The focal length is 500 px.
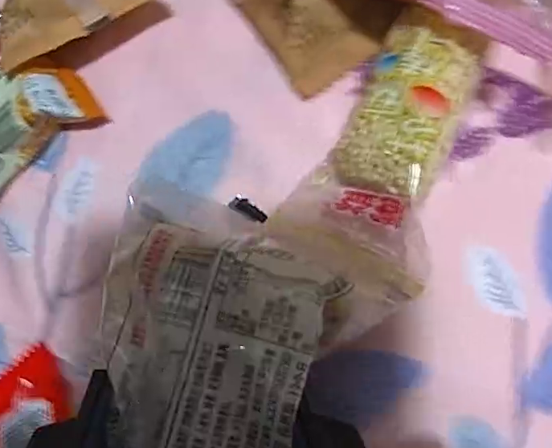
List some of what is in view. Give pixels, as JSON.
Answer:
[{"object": "clear printed packet", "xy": [220, 375]}]

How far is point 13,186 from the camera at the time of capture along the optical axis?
169mm

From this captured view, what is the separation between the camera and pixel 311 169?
0.153 metres

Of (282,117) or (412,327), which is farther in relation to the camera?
(282,117)

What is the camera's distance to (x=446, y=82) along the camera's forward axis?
13.6cm

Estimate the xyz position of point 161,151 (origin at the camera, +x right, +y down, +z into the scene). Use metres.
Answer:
(-0.039, -0.025, 0.164)

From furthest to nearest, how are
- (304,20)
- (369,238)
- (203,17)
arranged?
(203,17)
(304,20)
(369,238)

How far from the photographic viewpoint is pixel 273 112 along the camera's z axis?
0.160m

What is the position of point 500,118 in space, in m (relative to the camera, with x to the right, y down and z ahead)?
(0.074, -0.035, 0.148)

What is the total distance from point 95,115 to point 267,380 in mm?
112

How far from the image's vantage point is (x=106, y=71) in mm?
175

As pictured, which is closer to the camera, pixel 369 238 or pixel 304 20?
pixel 369 238

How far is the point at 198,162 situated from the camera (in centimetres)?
16.0

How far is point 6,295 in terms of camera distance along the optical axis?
16.0 centimetres

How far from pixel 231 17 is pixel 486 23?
95mm

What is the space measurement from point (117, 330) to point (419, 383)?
0.280ft

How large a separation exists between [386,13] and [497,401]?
0.126 m

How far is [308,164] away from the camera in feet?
0.506
